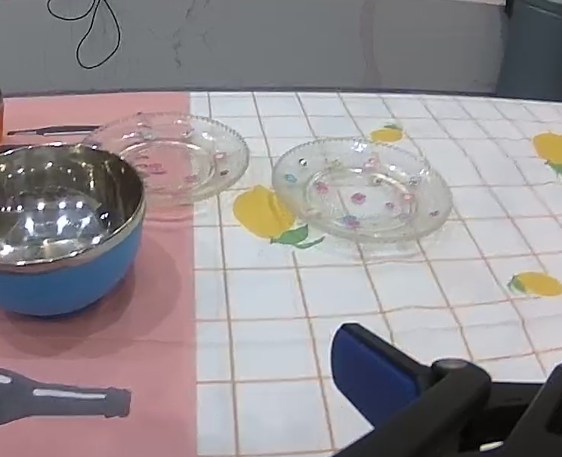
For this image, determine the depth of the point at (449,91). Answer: 1.7 m
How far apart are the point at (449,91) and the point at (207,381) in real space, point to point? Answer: 1.6 m
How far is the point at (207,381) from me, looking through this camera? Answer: 0.3 m
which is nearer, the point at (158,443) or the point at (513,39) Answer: The point at (158,443)
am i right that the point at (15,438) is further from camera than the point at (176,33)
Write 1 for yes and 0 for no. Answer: 0
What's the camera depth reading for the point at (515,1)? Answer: 1.4 m
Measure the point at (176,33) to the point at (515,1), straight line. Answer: 1.0 m
